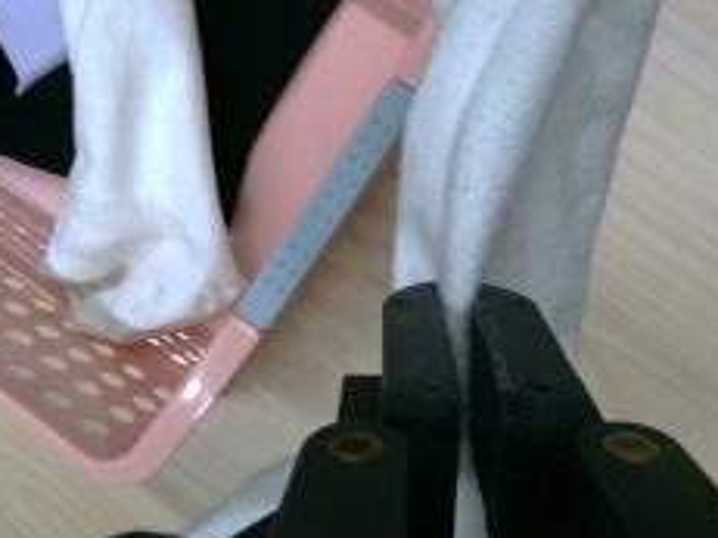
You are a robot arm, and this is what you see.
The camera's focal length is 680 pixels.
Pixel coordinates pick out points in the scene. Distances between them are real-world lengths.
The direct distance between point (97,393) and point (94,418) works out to 2 centimeters.
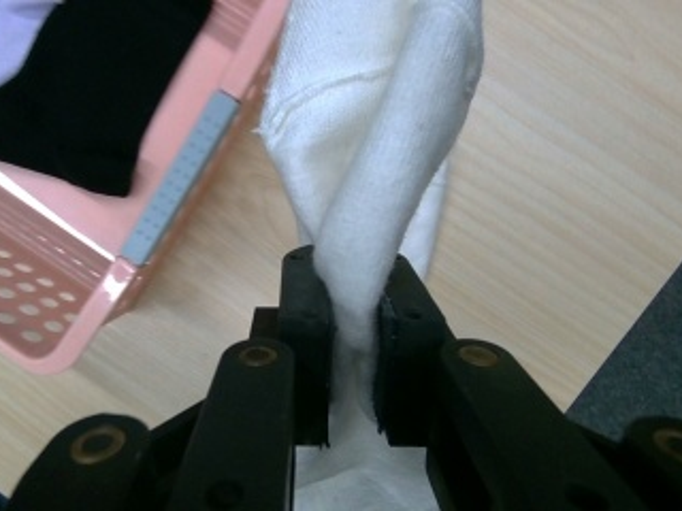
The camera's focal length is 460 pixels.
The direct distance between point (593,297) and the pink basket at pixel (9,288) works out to 31 centimeters.
